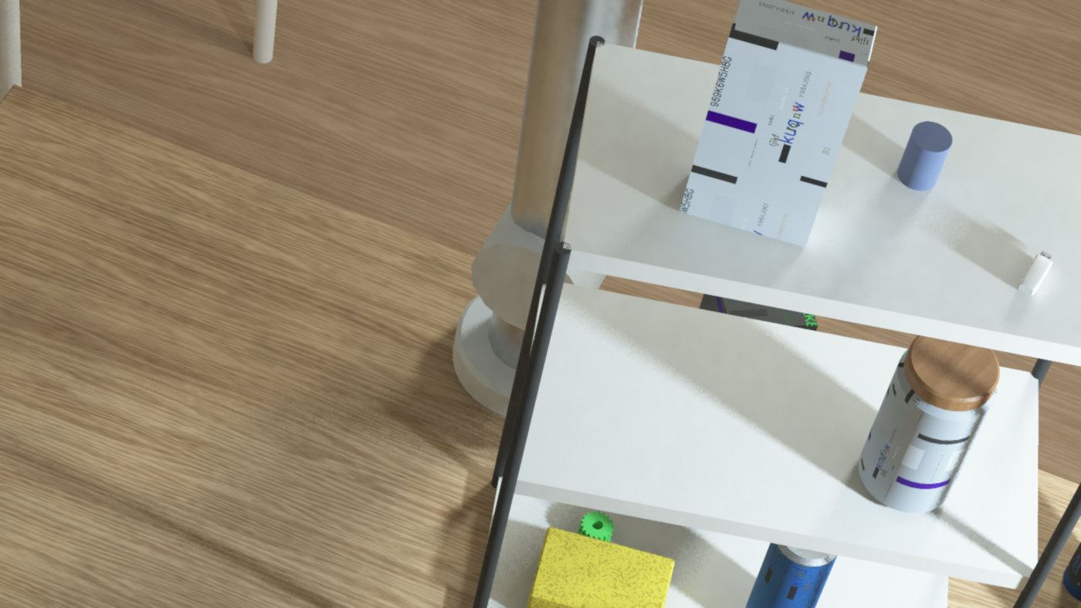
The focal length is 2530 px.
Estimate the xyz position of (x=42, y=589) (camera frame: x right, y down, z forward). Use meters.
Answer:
(-0.402, 0.231, 2.047)

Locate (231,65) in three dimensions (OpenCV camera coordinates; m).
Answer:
(-0.439, -0.338, 3.594)

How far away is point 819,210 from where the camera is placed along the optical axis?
5.530 feet

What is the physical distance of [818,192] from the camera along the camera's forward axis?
1621 mm

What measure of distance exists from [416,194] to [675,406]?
1.634m

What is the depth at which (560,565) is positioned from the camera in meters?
2.066

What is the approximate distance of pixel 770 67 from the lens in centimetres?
155.0

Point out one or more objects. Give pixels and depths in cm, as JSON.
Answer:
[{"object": "plug", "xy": [1035, 273], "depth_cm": 166.7}, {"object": "box", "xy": [777, 118], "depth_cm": 158.0}]

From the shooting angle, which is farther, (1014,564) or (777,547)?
(777,547)

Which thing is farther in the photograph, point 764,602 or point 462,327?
point 462,327

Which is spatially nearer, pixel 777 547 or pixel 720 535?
pixel 777 547

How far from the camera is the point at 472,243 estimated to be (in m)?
3.452

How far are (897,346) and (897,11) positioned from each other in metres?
0.654

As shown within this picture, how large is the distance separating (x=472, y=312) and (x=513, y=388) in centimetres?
19.2

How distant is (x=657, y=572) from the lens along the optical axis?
2.075m

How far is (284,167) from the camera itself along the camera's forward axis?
3.489 m

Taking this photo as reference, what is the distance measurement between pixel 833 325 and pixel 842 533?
1620mm

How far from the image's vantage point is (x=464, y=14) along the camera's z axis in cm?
372.4
